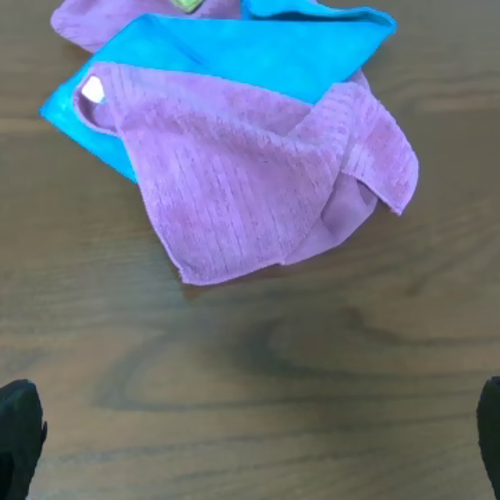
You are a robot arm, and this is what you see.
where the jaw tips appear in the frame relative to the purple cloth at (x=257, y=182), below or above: Below.
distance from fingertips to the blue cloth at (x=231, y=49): 0.356 m.
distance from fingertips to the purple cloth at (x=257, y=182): 0.254 m.
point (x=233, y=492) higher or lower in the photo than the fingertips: Lower.
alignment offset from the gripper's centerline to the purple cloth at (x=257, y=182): Right: 0.002 m, then down: 0.024 m.
